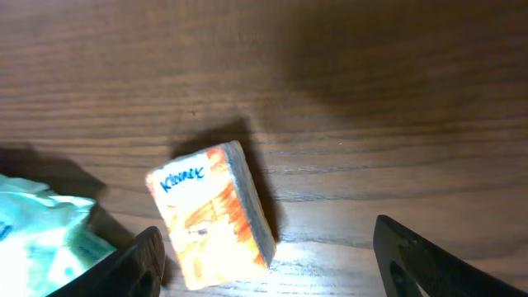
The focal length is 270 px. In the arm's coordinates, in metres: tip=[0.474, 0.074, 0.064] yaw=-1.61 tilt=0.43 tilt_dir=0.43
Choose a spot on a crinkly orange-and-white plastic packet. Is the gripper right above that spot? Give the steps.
Crinkly orange-and-white plastic packet: at (200, 186)
Going straight down, the gripper lands at: (285, 198)
Gap right in the picture ≈ -0.040 m
Gap up in the picture ≈ 0.011 m
Picture right, in the arm's axes = (cos(yaw), sin(yaw)) = (cos(-1.61), sin(-1.61)) = (-0.039, -0.999)
Picture up, in the arm's axes = (-sin(yaw), cos(yaw)) = (0.999, -0.039)
Move = gap right × picture right + gap up × picture up = -0.040 × (-0.039, -0.999) + 0.011 × (0.999, -0.039) = (0.013, 0.040) m
Target = tip + move = (0.474, 0.074) + (0.013, 0.040) = (0.487, 0.114) m
Distance to move = √(0.013² + 0.040²) = 0.042 m
Lined up (within 0.02 m)? 0.042 ≥ 0.02, so no
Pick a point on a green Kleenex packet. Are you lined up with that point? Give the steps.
Green Kleenex packet: at (52, 250)
Going straight down, the gripper lands at: (285, 198)
Gap right in the picture ≈ -0.150 m
Gap up in the picture ≈ -0.038 m
Picture right, in the arm's axes = (cos(yaw), sin(yaw)) = (cos(-1.61), sin(-1.61)) = (-0.039, -0.999)
Picture up, in the arm's axes = (-sin(yaw), cos(yaw)) = (0.999, -0.039)
Move = gap right × picture right + gap up × picture up = -0.150 × (-0.039, -0.999) + (-0.038) × (0.999, -0.039) = (-0.032, 0.151) m
Target = tip + move = (0.474, 0.074) + (-0.032, 0.151) = (0.442, 0.225) m
Distance to move = √((-0.032)² + 0.151²) = 0.154 m
Lined up (within 0.02 m)? 0.154 ≥ 0.02, so no
